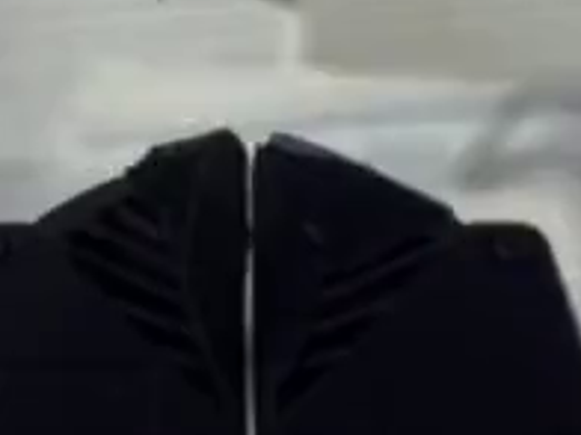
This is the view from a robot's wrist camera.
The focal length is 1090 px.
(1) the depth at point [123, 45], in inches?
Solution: 11.5
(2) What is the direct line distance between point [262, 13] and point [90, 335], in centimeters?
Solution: 14.9
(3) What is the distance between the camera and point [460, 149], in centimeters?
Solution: 30.2
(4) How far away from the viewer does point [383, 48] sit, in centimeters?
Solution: 28.5
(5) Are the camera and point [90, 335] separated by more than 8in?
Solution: No.
